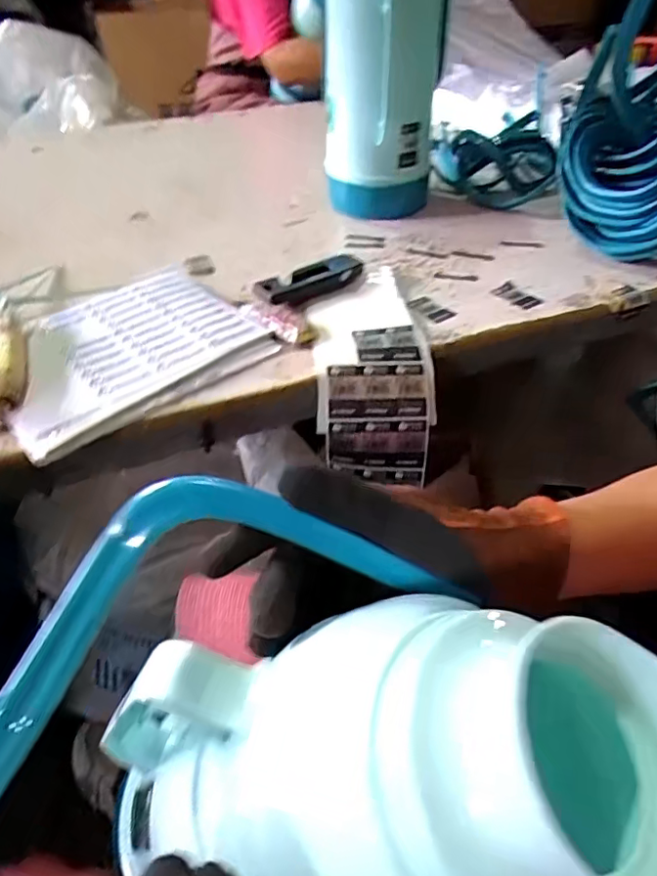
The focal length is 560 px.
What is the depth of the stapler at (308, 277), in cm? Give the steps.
Endpoints: (258, 297), (362, 262)
True span ~ 12.9 cm
Apparent span = sqrt((362 - 258)**2 + (297 - 262)**2) = 110 px
Distance = focal length * true span / apparent span = 560 * 12.9 / 110 = 65.7 cm
